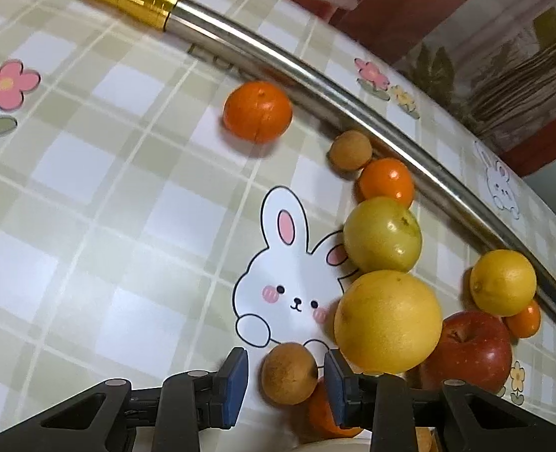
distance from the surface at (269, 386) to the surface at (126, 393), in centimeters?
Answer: approx. 8.7 cm
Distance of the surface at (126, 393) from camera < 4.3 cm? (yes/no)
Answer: no
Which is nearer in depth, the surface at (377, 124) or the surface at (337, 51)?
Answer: the surface at (377, 124)
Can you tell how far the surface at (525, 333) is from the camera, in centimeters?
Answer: approx. 27.2 cm
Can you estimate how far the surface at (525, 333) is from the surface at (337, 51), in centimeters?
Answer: approx. 31.2 cm
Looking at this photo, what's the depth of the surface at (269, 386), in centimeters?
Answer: approx. 15.8 cm
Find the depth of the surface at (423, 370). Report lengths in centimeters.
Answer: approx. 20.0 cm
